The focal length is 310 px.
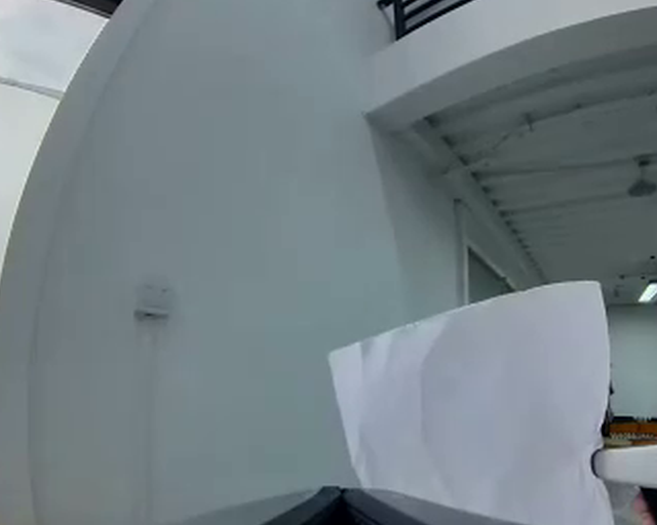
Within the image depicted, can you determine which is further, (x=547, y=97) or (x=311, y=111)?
(x=547, y=97)

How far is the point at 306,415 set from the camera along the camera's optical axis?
3.265 ft

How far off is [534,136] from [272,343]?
6.968 feet

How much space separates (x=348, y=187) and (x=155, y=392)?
1107mm

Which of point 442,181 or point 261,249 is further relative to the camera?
point 442,181

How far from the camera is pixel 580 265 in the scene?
11.690 feet

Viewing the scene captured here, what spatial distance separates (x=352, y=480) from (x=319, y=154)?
1374 millimetres

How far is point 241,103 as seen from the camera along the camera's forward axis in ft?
3.529

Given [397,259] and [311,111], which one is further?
[397,259]

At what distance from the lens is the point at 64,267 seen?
60.8 cm

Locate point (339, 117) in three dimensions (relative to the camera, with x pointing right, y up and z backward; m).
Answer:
(0.051, 0.685, -1.464)

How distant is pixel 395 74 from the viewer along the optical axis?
1.541 meters

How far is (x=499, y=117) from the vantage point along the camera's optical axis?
180.2 cm

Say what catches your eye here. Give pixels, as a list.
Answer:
- sheet [487,409]

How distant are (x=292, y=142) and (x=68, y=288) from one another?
913 millimetres

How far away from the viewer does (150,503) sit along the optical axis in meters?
0.574

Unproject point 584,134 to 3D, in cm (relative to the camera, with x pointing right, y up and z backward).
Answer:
(163.6, 93.4, -170.9)

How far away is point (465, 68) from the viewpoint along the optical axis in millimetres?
1269
